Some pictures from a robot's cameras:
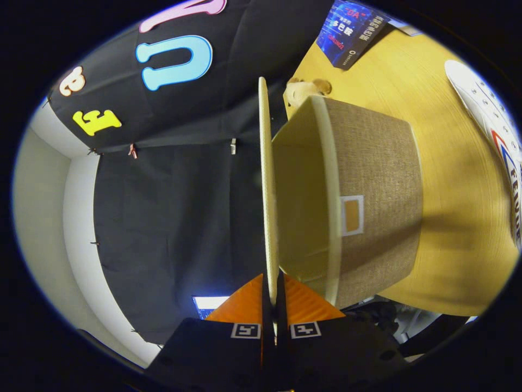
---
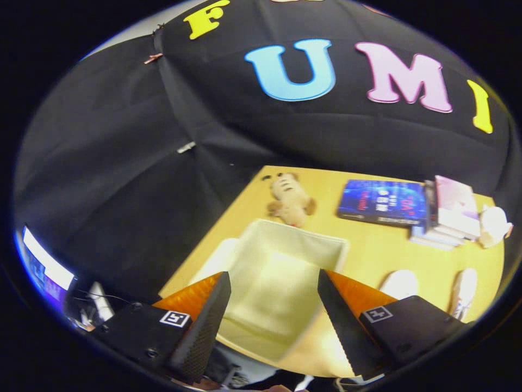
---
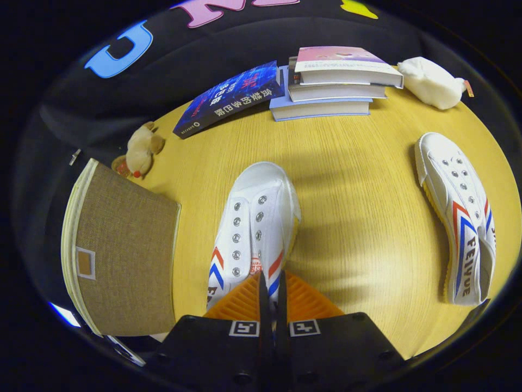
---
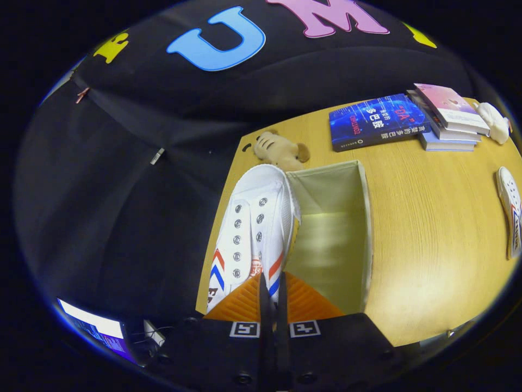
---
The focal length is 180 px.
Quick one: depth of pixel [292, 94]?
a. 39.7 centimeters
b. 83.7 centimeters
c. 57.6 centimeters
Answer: c.
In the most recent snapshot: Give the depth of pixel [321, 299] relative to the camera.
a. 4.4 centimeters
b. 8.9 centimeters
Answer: b.
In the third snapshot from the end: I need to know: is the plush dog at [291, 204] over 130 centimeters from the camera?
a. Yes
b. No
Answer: b.
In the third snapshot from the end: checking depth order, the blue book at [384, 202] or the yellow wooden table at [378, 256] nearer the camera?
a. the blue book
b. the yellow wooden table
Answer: b.
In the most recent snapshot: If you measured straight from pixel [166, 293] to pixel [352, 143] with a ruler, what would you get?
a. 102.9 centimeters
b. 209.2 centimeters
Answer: a.
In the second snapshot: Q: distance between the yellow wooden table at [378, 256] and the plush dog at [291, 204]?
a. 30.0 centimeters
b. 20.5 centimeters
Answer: a.
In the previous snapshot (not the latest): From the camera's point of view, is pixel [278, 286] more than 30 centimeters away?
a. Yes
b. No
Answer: b.
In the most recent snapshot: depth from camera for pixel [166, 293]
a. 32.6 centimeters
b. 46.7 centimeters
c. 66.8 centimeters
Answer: c.
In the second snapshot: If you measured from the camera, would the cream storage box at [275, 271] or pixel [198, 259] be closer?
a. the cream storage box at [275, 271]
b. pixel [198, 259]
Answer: a.
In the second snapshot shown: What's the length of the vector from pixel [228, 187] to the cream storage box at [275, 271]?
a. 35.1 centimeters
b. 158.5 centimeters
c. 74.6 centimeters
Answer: c.
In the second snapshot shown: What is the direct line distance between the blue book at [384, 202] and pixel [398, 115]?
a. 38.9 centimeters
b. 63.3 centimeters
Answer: a.
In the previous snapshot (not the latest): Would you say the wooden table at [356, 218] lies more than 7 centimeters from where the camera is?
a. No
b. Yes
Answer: b.
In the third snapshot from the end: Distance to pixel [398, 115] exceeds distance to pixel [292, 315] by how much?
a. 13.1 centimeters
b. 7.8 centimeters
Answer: a.
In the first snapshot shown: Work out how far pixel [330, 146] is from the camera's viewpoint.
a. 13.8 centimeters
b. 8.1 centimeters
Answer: a.
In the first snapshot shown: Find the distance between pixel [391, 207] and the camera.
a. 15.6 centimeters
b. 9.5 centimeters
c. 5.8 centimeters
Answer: a.
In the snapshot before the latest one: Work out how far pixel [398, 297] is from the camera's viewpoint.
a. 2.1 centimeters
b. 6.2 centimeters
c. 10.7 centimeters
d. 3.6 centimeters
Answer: c.
